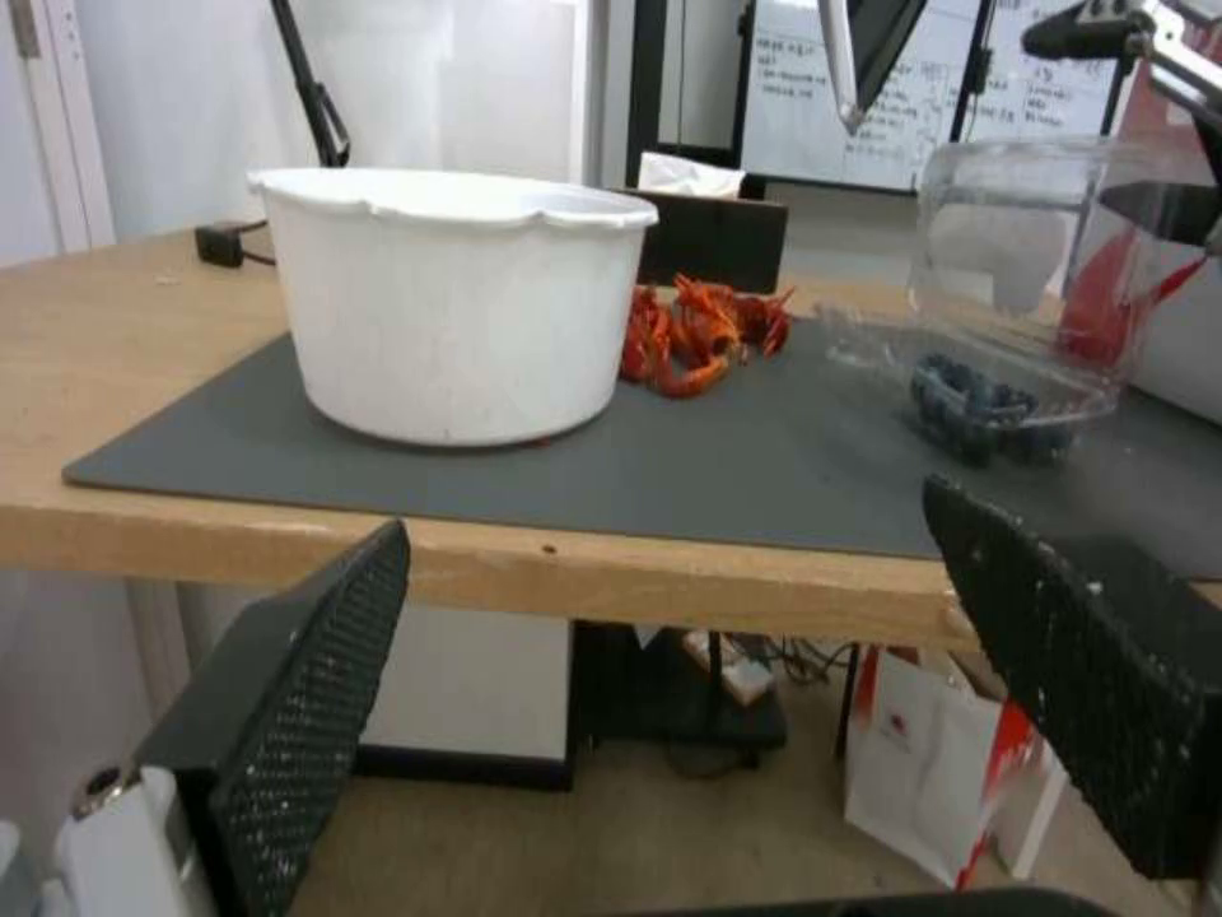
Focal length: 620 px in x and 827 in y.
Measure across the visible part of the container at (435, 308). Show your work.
True span ≈ 17.7 cm
Edges: (287, 301), (625, 318)
Span in pixels = √((625 − 287)² + (318 − 301)²) = 338 px
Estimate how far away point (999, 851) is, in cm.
112.8
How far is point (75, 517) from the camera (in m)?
0.257
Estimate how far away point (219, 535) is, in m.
0.257
